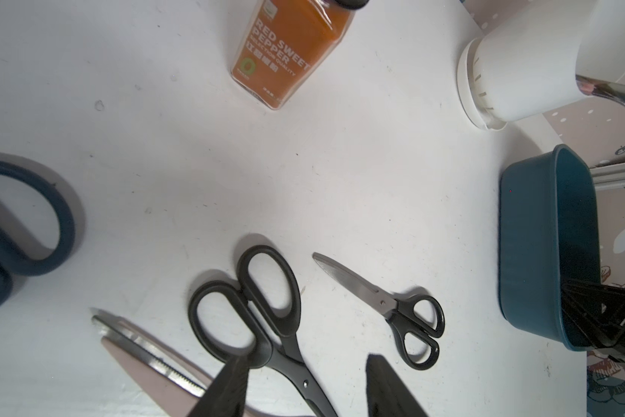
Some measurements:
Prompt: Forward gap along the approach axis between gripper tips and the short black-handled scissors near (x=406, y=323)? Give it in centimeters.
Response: 11.2

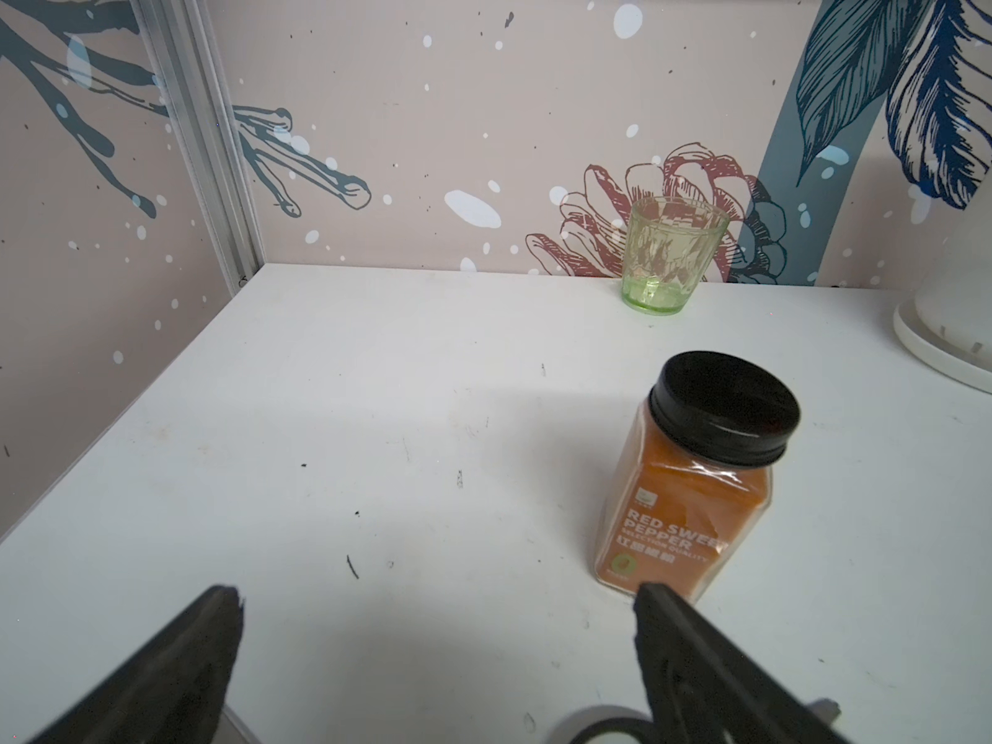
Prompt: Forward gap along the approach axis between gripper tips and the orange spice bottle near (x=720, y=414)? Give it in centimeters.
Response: 5.2

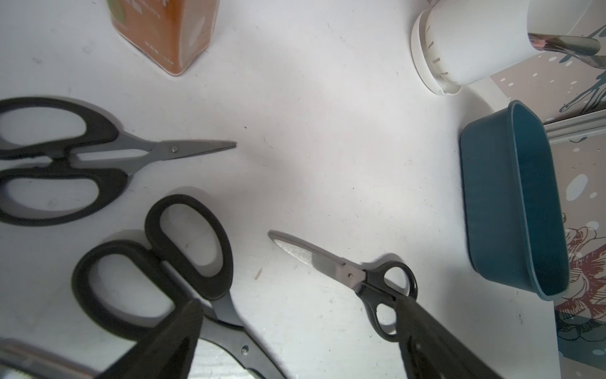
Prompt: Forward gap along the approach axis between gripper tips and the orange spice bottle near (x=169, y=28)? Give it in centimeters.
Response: 6.5

